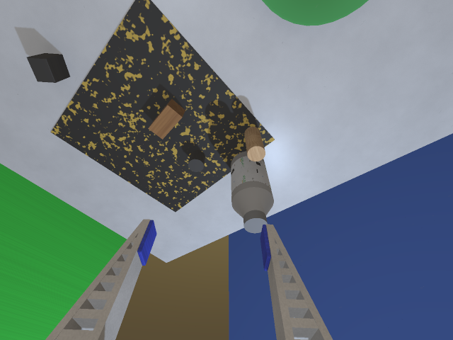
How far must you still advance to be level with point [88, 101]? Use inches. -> 8.7
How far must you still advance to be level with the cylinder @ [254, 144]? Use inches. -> 6.7
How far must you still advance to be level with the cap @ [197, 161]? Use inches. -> 7.8
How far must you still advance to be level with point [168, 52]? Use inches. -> 8.7
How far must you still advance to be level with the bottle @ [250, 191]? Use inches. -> 5.2
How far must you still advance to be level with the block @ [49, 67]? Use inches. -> 7.4
